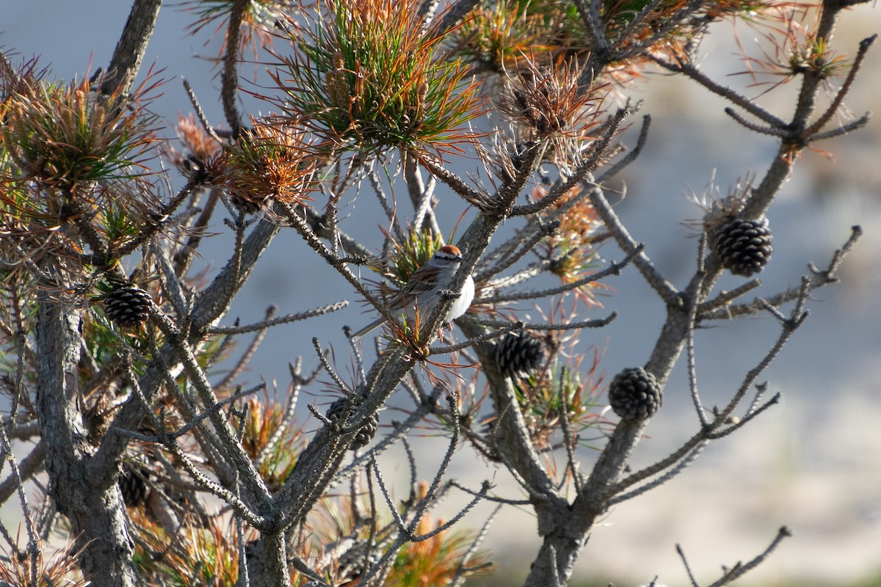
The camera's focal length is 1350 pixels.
Q1. open gripper how much for the chipping sparrow at [429, 290]?
a) 0.36 meters
b) 0.10 meters
c) 0.05 meters
d) 0.19 meters
A1. c) 0.05 meters

Q2. To pick up the pine cone at [744, 246], how wide is it across?
a) 0.03 meters
b) 0.05 meters
c) 0.02 meters
A2. b) 0.05 meters

Q3. Give me a length estimate for the twig at [571, 285].
a) 0.08 meters
b) 0.14 meters
A3. b) 0.14 meters

